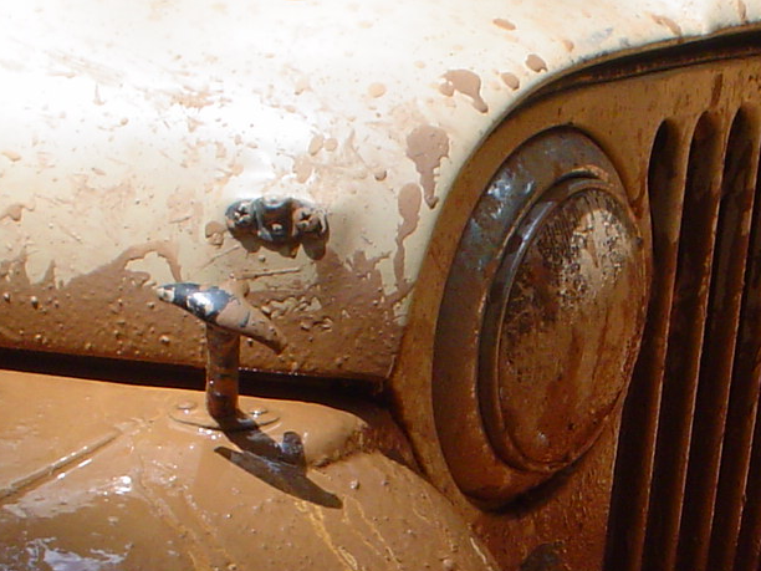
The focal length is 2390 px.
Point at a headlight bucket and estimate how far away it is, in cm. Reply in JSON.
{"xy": [540, 316], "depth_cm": 124.1}
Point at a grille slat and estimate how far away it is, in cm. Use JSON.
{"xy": [724, 387], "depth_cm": 147.2}
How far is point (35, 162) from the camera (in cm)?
117.5
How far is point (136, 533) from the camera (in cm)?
108.9
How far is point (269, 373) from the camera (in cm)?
118.0
